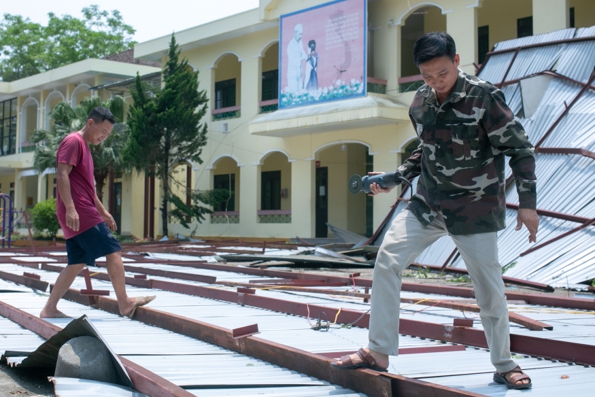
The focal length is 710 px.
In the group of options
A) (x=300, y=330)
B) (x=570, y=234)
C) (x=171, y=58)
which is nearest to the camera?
(x=300, y=330)

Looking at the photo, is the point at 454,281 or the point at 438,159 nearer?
the point at 438,159

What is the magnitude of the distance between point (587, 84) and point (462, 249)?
9.06 meters

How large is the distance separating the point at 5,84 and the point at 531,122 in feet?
103

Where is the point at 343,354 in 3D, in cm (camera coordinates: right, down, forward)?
(24, 83, 382)

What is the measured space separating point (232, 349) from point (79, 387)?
4.02ft

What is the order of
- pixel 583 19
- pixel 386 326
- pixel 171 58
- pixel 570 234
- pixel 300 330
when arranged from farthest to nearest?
pixel 171 58 → pixel 583 19 → pixel 570 234 → pixel 300 330 → pixel 386 326

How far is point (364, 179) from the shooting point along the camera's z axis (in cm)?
386

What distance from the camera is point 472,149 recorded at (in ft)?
11.2

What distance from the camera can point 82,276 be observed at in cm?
942

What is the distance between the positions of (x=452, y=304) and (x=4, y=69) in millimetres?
52198

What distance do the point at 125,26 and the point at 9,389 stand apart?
50847mm

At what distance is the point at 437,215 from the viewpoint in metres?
3.49

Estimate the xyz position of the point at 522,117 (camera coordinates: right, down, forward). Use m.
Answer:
(3.69, -1.34, 11.85)

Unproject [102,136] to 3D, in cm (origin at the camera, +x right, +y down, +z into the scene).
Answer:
(-154, -49, 551)

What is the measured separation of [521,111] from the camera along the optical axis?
12.0 m

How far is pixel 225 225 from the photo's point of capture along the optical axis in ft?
87.7

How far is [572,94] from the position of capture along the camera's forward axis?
11.4 m

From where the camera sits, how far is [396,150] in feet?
70.9

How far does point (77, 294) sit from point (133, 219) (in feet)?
77.9

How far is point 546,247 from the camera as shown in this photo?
29.6 ft

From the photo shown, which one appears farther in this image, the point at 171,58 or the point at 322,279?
the point at 171,58

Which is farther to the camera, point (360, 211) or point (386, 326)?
point (360, 211)
